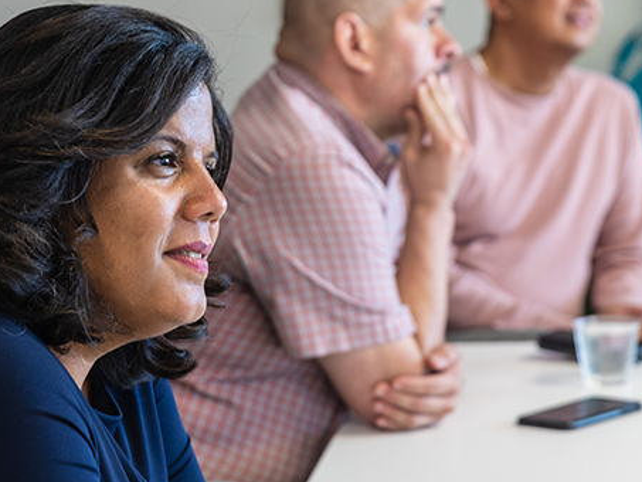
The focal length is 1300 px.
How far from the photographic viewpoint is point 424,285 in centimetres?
195

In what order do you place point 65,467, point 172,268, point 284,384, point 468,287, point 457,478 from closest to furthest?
point 65,467, point 172,268, point 457,478, point 284,384, point 468,287

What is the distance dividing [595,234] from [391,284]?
1.26 meters

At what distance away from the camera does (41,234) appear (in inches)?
41.0

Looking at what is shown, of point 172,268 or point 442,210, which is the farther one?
point 442,210

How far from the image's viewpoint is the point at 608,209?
2954 millimetres

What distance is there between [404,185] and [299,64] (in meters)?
0.41

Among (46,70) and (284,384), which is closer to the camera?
(46,70)

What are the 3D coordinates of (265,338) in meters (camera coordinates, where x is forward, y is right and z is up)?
(1.80, -0.08, -0.13)

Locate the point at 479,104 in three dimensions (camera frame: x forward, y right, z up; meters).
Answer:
(2.98, 0.36, 0.31)

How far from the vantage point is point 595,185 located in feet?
9.69

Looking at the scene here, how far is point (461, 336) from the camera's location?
7.75 ft

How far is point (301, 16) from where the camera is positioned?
203 centimetres

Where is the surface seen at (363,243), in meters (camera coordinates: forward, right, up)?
(1.73, 0.06, 0.00)

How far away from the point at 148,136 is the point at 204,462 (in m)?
0.84

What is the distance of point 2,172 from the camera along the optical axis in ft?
3.36

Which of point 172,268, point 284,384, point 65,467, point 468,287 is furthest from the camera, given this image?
point 468,287

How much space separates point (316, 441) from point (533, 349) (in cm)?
48

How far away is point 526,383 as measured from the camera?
1.93 m

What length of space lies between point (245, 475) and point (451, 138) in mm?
644

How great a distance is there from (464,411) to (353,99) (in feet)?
1.71

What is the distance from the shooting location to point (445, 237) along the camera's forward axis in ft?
6.64
